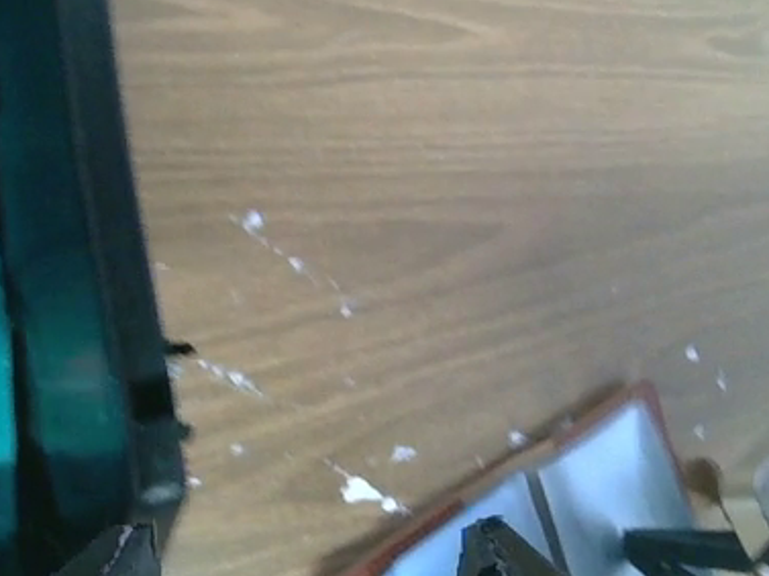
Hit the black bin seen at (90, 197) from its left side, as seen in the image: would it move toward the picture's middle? yes
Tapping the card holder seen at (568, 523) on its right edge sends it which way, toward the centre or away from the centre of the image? toward the centre
